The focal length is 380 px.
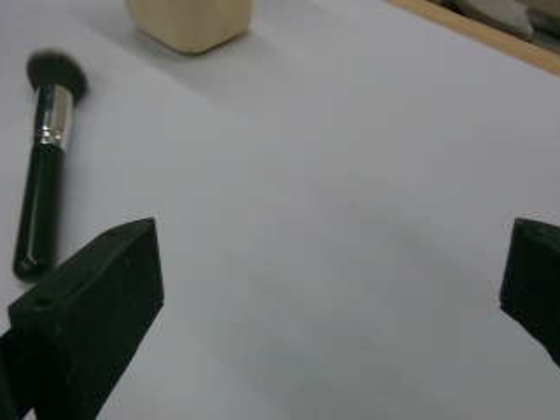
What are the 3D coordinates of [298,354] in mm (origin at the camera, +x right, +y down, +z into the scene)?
(8, 64, 167)

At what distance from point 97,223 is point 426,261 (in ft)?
0.573

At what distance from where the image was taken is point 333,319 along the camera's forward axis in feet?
0.584

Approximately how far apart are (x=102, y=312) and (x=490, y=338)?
0.176m

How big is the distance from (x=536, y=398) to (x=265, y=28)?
328 millimetres

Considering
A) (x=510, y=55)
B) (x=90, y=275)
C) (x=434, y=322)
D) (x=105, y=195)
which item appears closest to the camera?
(x=90, y=275)

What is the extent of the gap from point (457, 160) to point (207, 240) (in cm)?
17.4

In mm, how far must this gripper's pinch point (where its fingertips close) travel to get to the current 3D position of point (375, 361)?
87

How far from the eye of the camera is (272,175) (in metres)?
0.231

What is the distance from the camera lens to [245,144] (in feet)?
0.806

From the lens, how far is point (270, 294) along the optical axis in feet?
0.601

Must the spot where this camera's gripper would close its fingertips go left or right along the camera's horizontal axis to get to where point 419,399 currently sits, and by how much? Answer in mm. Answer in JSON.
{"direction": "right", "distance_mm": 45}

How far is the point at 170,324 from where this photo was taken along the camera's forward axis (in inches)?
6.75

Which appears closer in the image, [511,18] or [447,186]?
[447,186]

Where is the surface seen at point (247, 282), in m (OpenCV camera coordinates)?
(-0.016, 0.035, 0.187)

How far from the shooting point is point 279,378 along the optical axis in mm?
160

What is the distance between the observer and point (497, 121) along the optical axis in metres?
0.282

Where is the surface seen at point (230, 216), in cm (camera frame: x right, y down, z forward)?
(-2.7, 0.3, 21.1)

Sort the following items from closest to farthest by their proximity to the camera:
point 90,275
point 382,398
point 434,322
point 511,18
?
point 90,275 → point 382,398 → point 434,322 → point 511,18

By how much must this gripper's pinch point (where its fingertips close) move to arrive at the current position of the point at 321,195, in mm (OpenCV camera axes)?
(11, -15, 112)

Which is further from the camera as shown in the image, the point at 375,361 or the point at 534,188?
the point at 534,188

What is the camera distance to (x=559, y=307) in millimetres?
75

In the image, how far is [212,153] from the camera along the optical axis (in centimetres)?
23.9

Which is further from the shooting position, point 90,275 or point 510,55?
point 510,55

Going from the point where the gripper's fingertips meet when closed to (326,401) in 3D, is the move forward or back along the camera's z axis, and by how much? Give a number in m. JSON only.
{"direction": "forward", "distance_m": 0.044}

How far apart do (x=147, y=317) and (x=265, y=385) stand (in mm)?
90

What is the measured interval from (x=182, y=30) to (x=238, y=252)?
182 mm
